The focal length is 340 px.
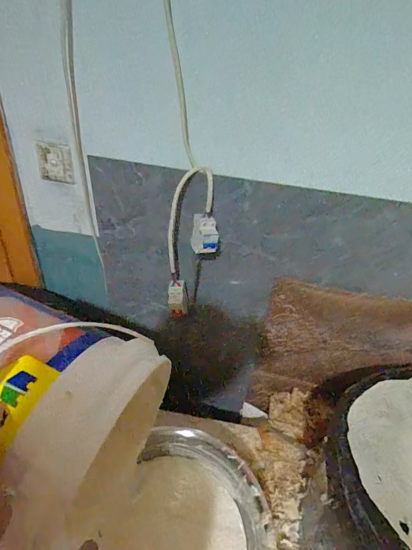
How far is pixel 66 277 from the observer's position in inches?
40.68

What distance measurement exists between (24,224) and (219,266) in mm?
564

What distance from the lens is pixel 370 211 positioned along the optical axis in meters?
0.672

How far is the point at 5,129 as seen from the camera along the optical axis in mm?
734

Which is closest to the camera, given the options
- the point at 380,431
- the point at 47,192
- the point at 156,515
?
the point at 380,431

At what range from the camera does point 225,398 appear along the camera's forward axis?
1.069m

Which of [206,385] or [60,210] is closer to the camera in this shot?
[60,210]

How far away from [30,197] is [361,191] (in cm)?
79.8

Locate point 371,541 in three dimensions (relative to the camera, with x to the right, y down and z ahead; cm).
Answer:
(23.6, 38.1, 48.3)

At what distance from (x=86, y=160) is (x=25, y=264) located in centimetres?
41.0

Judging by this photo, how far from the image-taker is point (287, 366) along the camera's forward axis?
966mm

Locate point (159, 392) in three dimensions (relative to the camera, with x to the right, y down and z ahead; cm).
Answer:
(-8.6, 21.7, 62.3)

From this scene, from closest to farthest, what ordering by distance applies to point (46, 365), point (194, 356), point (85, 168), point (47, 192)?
point (46, 365), point (85, 168), point (47, 192), point (194, 356)

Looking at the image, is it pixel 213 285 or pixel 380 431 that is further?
pixel 213 285

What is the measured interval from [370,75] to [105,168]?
54.1cm

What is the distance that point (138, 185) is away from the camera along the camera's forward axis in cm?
76.2

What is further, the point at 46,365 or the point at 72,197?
the point at 72,197

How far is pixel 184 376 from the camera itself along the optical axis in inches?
40.91

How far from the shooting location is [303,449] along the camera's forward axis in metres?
0.845

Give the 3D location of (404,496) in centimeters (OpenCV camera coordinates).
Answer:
(29.7, 33.2, 50.7)

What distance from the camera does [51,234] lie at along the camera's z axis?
3.122 feet

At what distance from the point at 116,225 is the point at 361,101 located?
60.5cm

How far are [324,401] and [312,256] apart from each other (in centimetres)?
44.4
